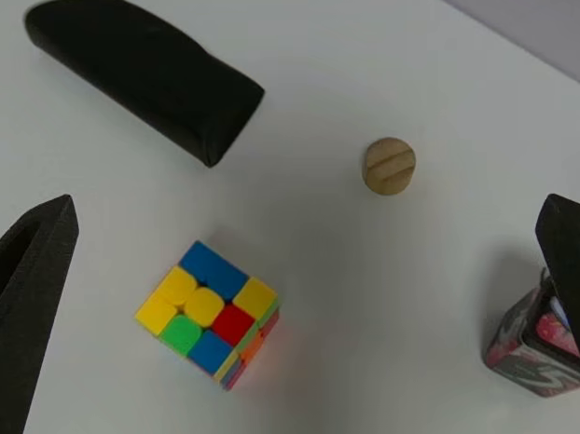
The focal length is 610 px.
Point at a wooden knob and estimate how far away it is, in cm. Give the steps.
Position in the image: (391, 154)
Opposite edges: (385, 194), (393, 138)
Size in pixels = √((393 − 385)² + (194 − 138)²) = 57 px
Real size ≈ 3.7 cm
Depth = focal length × real size / size in pixels = 610 × 3.7 / 57 = 39.6 cm
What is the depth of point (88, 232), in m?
0.413
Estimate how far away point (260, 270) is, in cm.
39.4
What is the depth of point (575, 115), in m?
0.422
